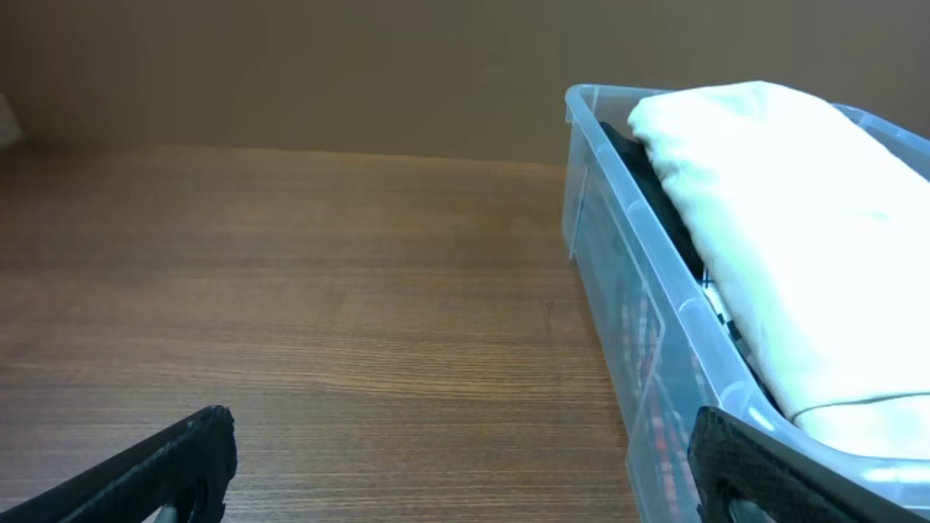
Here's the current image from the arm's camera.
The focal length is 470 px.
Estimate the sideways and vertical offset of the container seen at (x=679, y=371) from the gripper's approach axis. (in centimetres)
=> It's 9.6 centimetres right and 6.5 centimetres down in the gripper's frame.
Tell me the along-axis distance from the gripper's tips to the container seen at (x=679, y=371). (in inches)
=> About 3.9 inches, forward only.
